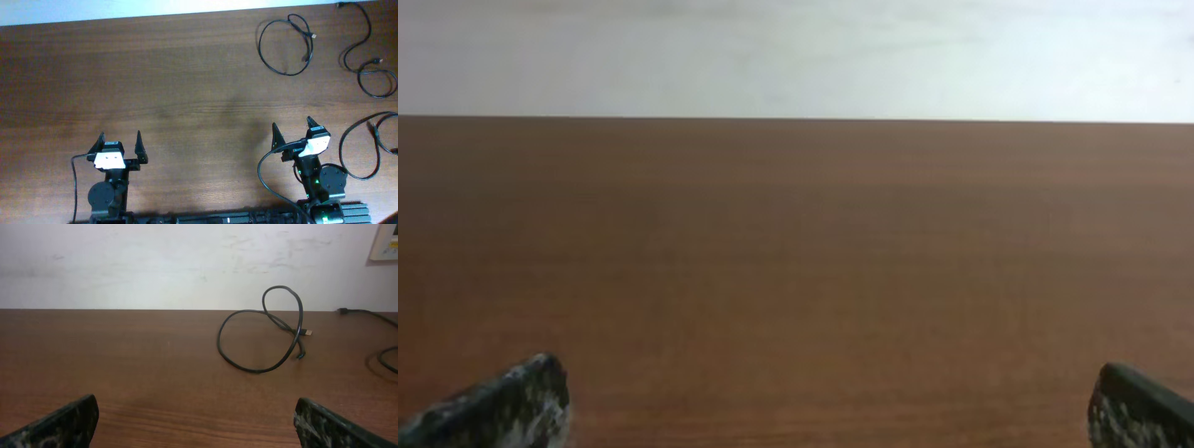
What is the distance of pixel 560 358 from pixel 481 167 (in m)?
0.290

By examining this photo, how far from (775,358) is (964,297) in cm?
13.5

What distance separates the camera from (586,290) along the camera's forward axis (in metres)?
0.384

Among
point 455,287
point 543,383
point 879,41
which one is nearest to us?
point 543,383

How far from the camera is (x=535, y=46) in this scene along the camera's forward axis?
0.589 meters

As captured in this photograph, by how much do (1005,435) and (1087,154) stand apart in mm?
372

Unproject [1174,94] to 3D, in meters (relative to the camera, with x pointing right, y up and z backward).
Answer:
(0.432, 0.146, -0.579)

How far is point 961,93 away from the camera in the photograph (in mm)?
593

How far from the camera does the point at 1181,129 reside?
586 millimetres

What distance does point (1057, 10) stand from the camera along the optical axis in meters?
0.536

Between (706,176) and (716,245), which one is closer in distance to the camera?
(716,245)

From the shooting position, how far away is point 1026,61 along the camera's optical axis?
1.865 ft

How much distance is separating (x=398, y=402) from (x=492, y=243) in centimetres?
14.8

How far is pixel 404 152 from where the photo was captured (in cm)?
56.7

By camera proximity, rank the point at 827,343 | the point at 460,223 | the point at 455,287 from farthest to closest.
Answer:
the point at 460,223 → the point at 455,287 → the point at 827,343

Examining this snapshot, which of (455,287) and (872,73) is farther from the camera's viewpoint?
(872,73)

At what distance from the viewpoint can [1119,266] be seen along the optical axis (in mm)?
387

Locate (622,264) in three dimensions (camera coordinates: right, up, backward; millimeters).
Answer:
(-125, -28, -408)

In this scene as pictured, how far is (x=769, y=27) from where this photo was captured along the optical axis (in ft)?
1.853

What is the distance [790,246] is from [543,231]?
0.196 m

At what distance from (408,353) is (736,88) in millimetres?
382

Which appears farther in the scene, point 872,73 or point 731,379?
point 872,73

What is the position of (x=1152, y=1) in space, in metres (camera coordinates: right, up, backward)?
(0.372, 0.230, -0.525)
